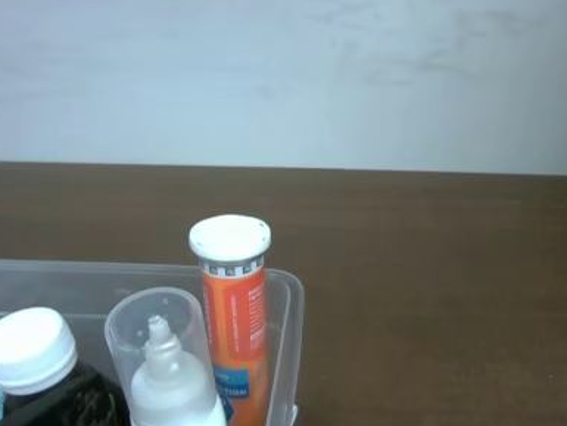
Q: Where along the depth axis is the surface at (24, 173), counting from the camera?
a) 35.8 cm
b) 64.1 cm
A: b) 64.1 cm
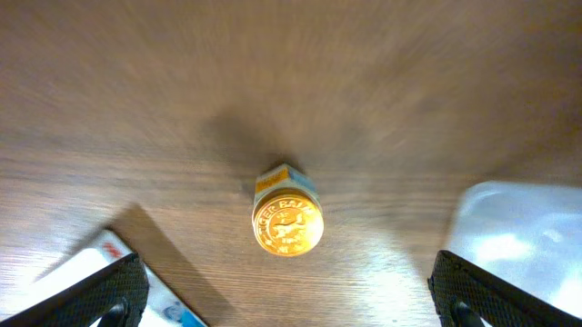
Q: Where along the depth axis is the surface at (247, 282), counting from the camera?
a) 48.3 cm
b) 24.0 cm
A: b) 24.0 cm
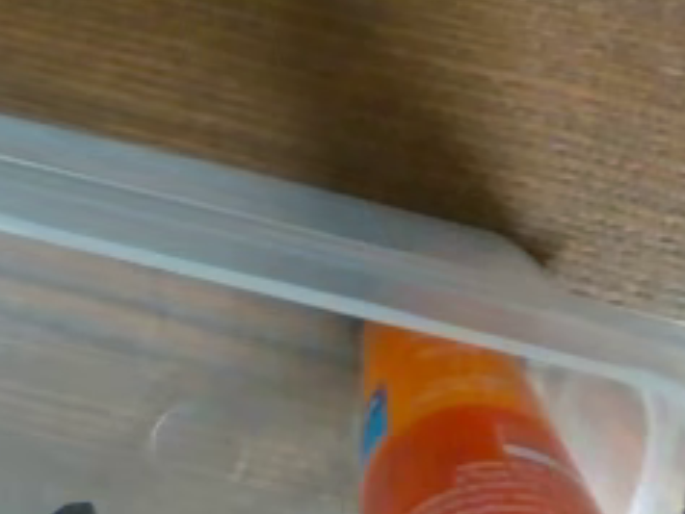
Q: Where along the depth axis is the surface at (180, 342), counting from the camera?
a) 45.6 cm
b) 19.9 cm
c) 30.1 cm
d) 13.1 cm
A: b) 19.9 cm
